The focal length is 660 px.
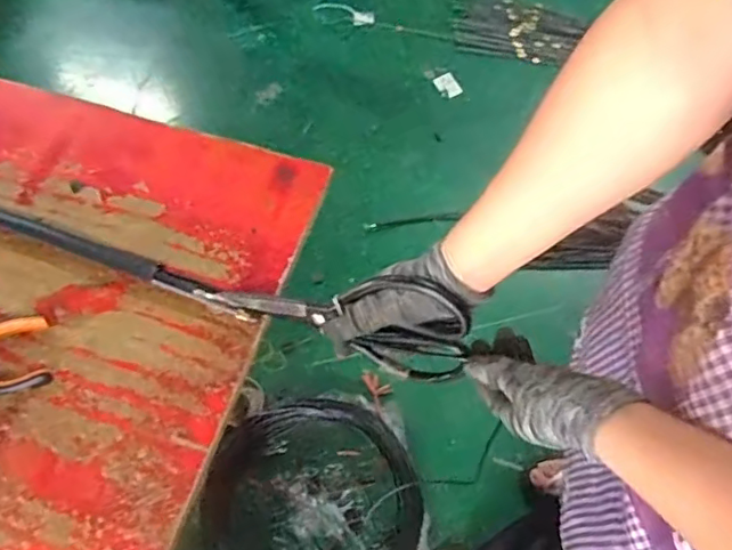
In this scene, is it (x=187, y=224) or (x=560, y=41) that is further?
(x=560, y=41)

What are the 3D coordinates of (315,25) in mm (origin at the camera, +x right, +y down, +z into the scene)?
(-131, -639, 1753)

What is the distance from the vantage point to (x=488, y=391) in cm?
48.7

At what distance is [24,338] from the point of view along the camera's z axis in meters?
0.586

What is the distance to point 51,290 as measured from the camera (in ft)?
1.978

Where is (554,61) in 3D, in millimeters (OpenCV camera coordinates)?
(462, -520, 1646)

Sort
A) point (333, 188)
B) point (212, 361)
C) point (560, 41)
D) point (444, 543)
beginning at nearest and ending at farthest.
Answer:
point (212, 361)
point (444, 543)
point (333, 188)
point (560, 41)

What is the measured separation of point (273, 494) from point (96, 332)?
771 mm

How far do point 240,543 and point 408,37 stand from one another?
1.272 m

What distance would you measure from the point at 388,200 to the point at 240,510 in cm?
72.9

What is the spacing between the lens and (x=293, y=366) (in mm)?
1337

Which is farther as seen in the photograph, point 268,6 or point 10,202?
point 268,6

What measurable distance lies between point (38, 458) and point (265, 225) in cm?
27.7

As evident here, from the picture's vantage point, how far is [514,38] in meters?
1.690

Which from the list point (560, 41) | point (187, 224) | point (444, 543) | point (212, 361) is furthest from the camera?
point (560, 41)

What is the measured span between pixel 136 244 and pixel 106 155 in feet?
0.361

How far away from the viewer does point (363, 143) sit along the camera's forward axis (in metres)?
1.577

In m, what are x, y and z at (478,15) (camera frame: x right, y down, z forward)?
(0.288, -0.661, 1.737)

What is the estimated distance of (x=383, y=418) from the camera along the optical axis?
129.0cm

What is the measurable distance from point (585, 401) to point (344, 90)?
4.509ft

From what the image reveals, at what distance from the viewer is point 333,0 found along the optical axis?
5.835 feet

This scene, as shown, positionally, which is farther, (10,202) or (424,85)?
(424,85)

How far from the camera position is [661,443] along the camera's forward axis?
38.0 cm
